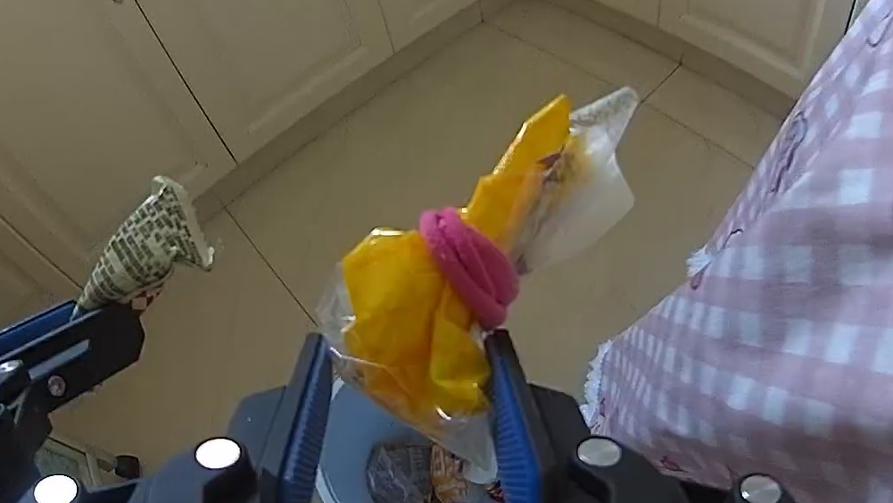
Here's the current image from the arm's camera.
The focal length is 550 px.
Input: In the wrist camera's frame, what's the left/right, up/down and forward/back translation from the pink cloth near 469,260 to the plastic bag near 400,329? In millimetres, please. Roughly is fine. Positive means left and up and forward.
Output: (14, -14, -2)
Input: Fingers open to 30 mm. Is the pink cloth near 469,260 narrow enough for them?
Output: Yes
